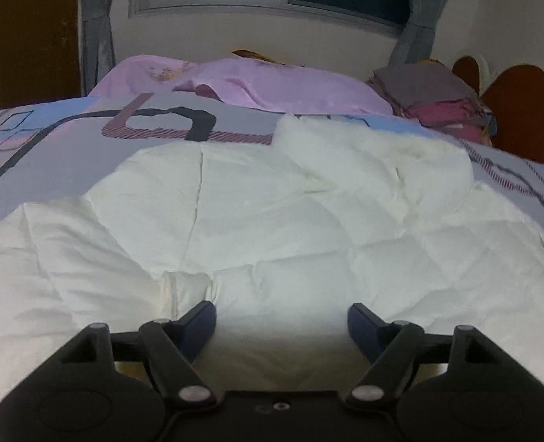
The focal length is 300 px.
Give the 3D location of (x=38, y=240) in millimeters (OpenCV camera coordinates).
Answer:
(-151, 10, 145)

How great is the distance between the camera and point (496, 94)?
1119 millimetres

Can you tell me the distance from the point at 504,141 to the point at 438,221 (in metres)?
1.422

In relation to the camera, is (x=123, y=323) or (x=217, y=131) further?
(x=217, y=131)

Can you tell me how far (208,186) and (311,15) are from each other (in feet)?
5.465

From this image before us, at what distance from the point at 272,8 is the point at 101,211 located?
167.3 cm

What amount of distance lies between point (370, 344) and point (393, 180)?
17.4cm

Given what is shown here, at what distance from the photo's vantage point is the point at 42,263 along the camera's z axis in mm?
133

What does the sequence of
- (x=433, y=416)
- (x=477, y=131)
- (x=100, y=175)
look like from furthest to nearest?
(x=477, y=131) → (x=100, y=175) → (x=433, y=416)

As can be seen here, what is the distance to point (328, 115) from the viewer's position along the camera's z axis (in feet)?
1.391

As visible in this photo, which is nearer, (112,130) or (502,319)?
(502,319)

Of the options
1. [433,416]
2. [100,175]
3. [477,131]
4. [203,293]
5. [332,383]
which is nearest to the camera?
[433,416]

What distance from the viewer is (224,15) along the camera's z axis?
4.397ft

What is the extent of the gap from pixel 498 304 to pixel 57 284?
0.289 metres

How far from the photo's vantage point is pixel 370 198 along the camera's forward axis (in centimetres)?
22.9

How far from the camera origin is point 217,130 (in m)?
0.335

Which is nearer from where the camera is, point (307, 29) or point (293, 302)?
point (293, 302)

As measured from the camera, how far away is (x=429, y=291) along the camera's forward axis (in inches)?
6.63

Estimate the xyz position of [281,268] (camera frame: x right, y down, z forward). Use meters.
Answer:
(0.005, 0.027, 0.167)

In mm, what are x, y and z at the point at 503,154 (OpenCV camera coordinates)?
(493, -152, 471)

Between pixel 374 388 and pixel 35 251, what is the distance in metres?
0.192

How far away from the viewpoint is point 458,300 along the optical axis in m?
0.163

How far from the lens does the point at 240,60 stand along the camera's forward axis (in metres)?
0.636
